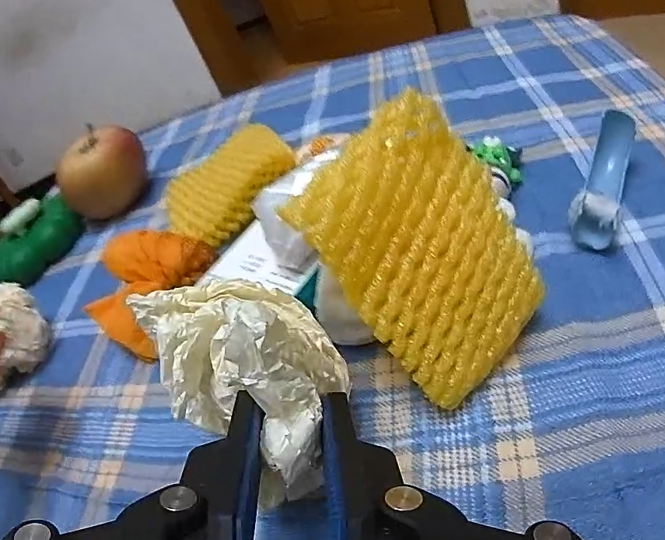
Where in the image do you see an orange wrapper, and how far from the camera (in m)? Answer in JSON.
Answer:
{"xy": [150, 261], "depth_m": 0.212}

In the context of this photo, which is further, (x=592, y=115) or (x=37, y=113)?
(x=37, y=113)

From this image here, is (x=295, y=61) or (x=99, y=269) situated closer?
(x=99, y=269)

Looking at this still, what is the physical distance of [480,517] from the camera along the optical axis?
11.5 centimetres

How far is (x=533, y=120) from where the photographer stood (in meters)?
0.24

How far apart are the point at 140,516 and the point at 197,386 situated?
0.05 m

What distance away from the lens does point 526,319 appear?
14.6cm

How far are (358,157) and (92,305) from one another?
0.522ft

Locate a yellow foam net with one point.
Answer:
[415, 247]

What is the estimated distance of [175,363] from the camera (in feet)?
0.40

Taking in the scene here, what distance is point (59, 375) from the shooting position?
216 millimetres

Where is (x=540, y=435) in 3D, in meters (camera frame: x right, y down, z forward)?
(0.062, 0.048, 0.127)

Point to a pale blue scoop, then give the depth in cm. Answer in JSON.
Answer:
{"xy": [605, 181], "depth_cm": 18.3}

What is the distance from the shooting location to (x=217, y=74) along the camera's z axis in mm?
1714

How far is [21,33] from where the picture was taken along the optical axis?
1482 millimetres

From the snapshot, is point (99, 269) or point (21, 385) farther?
point (99, 269)

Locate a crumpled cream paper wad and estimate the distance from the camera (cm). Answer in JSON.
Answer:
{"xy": [245, 348], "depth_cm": 11.3}

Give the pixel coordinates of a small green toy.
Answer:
(498, 158)

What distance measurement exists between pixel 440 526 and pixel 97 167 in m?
0.31

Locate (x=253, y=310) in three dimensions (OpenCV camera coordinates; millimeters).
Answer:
(-20, 10, 124)

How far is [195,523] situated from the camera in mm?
70

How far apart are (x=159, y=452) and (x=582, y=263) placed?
17.5 centimetres
